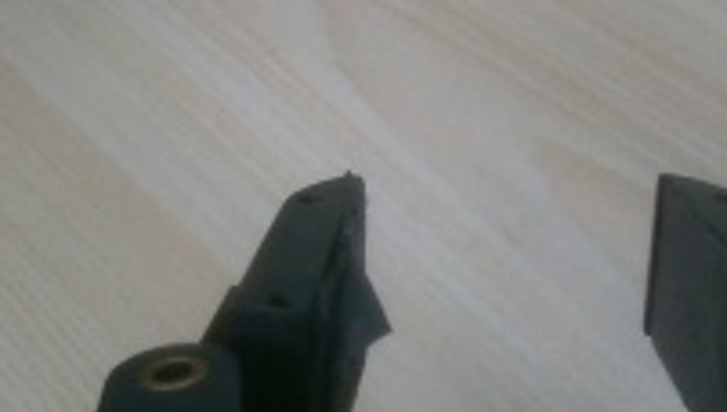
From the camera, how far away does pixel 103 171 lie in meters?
0.189

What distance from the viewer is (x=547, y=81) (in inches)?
6.86

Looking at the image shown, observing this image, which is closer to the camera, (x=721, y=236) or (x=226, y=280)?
(x=721, y=236)

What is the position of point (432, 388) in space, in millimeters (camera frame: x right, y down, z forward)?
(14, 35, 151)

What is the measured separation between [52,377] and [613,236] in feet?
0.389

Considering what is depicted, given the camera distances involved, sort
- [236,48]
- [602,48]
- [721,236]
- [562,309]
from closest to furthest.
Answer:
[721,236]
[562,309]
[602,48]
[236,48]

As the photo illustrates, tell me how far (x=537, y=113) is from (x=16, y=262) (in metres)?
0.121

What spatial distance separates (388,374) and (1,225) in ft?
0.322

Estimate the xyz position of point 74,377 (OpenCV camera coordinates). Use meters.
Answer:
(-0.059, 0.035, 0.168)

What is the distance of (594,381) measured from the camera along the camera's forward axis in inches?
5.70

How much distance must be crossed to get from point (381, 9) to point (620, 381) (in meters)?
0.105

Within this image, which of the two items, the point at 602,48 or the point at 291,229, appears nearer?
the point at 291,229

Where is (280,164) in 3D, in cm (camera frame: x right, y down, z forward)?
(-1.8, -0.9, 18.0)

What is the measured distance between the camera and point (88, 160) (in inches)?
7.54

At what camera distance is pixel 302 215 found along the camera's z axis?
0.309ft

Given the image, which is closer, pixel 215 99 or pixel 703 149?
pixel 703 149

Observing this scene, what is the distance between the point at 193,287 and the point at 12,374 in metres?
0.041

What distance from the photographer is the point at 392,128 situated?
17.8 centimetres

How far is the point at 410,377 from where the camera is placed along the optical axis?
15.3cm

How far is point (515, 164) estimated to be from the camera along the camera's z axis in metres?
0.167

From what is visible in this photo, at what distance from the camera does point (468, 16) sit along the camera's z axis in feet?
0.612

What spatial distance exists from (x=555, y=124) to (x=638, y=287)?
0.133ft

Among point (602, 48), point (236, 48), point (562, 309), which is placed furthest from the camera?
point (236, 48)
